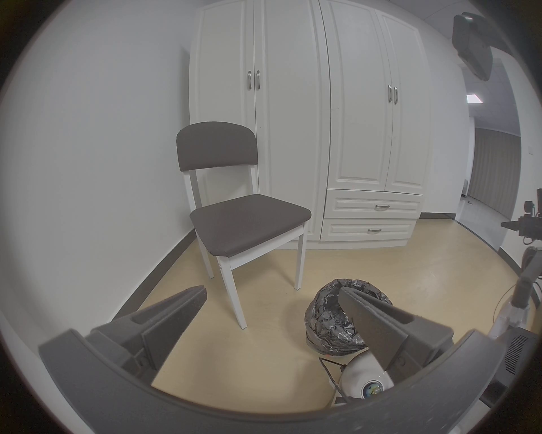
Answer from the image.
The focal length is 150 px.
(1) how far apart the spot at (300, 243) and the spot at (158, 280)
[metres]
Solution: Approximately 0.865 m
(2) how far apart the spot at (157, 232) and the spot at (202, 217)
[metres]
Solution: Approximately 0.518 m
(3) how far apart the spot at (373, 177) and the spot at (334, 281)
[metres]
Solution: Approximately 0.689 m
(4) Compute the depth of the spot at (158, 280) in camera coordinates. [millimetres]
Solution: Approximately 718 mm
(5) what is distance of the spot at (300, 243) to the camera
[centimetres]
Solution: Approximately 59.7 cm
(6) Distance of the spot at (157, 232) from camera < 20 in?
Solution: No
